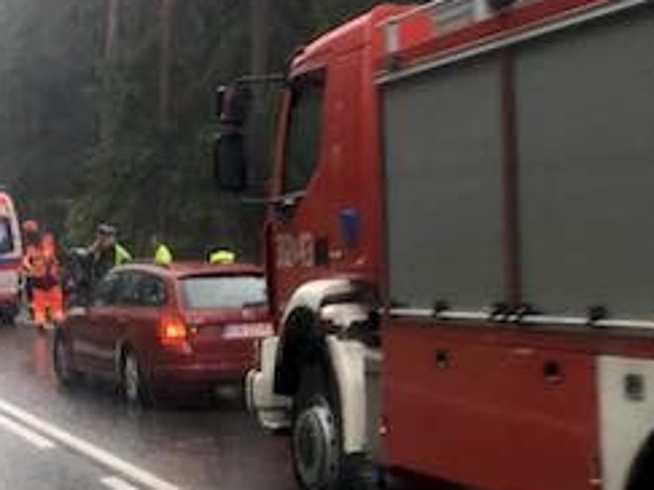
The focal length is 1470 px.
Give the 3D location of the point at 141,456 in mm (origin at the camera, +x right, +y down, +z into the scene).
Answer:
(-1413, 1622, 11422)

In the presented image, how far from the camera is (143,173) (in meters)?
35.2

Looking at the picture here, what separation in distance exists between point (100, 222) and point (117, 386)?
71.3ft

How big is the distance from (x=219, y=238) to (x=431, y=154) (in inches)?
1034

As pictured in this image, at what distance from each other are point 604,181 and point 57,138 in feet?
144

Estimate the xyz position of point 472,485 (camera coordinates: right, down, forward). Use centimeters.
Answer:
(65, 109, 658)

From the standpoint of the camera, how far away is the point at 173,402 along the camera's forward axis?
1459 centimetres

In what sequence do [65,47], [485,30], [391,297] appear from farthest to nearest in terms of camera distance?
[65,47]
[391,297]
[485,30]

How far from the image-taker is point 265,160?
11205 mm

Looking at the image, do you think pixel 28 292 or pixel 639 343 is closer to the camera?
pixel 639 343

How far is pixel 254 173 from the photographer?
1016cm

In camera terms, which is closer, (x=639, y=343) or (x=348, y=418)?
(x=639, y=343)

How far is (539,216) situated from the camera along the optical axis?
600cm

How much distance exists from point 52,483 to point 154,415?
3606mm

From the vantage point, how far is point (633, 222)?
209 inches

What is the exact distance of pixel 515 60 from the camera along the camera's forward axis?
6.12 metres

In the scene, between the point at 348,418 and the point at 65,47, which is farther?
the point at 65,47

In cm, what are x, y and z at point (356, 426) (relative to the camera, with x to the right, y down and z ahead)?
(16, 98, 793)

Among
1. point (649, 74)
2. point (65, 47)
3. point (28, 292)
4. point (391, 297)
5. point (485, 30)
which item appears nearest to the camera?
point (649, 74)

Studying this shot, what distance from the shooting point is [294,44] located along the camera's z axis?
32.7 metres

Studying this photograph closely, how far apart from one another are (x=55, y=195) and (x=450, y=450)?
43194 mm

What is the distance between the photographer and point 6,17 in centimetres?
4916

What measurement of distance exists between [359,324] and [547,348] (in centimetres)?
225
